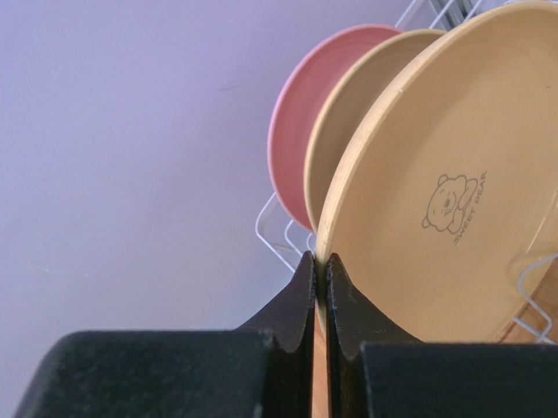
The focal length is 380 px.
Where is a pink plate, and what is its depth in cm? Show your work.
Pixel: (324, 65)
Endpoints: (279, 199), (357, 26)
Size in pixels = sqrt((357 - 279)^2 + (199 - 26)^2) = 190 px
Actual size ≈ 15.1 cm
Depth = focal length * actual size / size in pixels = 380 * 15.1 / 190 = 30.2 cm
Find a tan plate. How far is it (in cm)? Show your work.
Pixel: (368, 77)
Endpoints: (304, 191), (407, 31)
Size in pixels = sqrt((407 - 304)^2 + (191 - 31)^2) = 190 px
Actual size ≈ 12.8 cm
Depth = focal length * actual size / size in pixels = 380 * 12.8 / 190 = 25.6 cm
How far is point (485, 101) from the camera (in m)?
0.163
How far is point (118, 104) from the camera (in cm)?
35.2
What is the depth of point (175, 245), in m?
0.429
